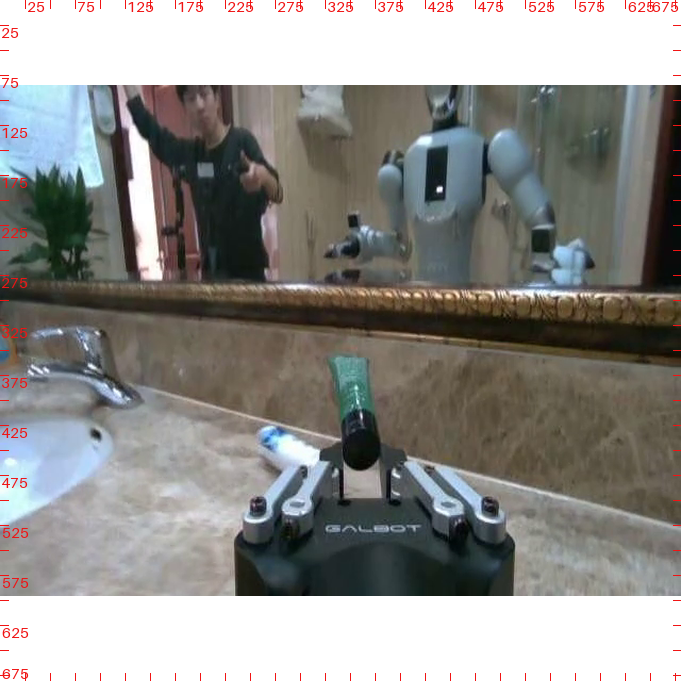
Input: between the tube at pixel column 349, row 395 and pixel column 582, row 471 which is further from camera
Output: pixel column 582, row 471
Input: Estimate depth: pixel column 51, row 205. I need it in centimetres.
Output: 117.1
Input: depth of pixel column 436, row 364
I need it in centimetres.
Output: 44.1
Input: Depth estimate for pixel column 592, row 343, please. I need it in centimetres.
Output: 36.0
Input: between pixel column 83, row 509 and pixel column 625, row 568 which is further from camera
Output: pixel column 83, row 509
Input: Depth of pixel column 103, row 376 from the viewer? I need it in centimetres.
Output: 67.5
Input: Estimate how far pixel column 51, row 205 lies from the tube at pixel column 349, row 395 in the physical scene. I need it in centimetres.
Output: 142.7
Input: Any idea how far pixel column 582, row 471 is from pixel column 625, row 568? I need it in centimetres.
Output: 8.6
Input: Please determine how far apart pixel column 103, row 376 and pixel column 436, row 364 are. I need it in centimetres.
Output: 63.8
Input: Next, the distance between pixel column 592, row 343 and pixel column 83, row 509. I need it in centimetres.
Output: 59.7
